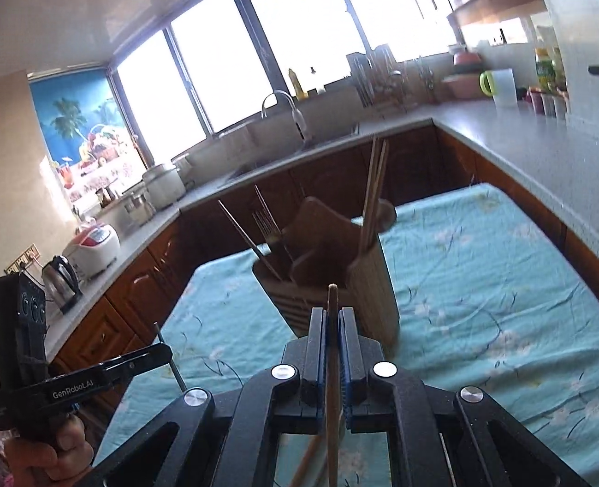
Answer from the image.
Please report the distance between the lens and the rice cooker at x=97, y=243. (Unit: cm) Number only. 110.8
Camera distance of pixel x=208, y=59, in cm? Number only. 175.6
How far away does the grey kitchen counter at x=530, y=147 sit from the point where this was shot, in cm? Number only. 47.6
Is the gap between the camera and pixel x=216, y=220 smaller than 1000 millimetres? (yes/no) No
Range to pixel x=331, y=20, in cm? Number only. 146.8
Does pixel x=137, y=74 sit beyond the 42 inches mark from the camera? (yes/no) Yes
